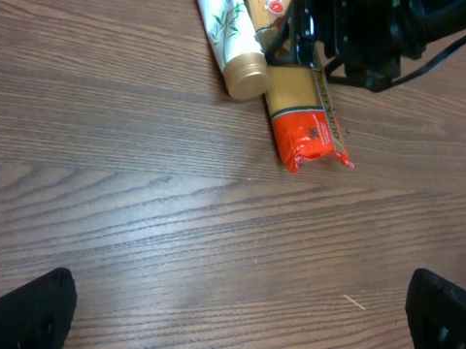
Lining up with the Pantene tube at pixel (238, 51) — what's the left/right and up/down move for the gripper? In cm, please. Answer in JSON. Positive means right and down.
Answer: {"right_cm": 0.2, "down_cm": -4.5}
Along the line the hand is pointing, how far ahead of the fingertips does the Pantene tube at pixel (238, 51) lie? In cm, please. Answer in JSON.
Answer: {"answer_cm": 26.8}
